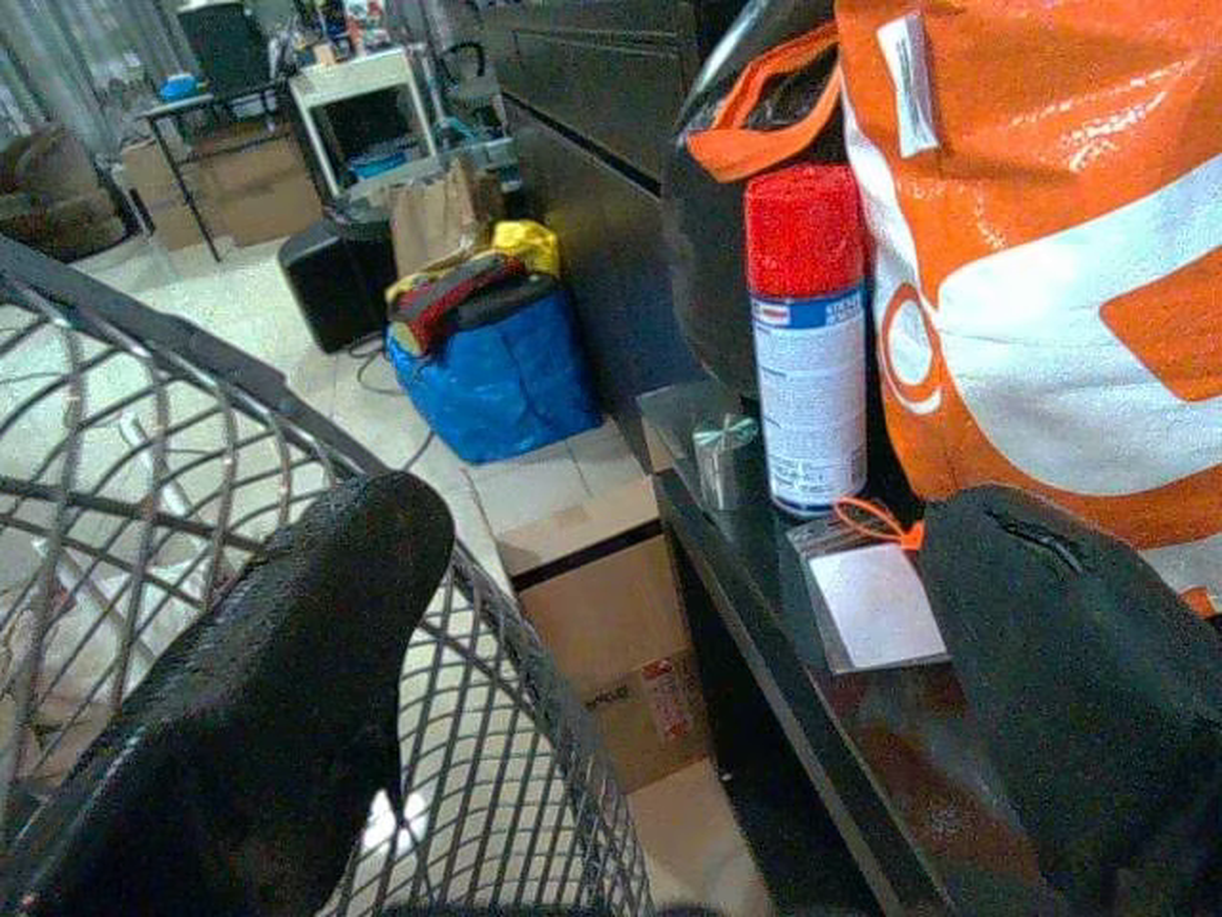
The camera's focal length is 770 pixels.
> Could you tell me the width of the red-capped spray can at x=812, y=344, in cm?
5.5 cm.
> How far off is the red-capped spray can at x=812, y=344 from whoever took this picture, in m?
0.382 m.
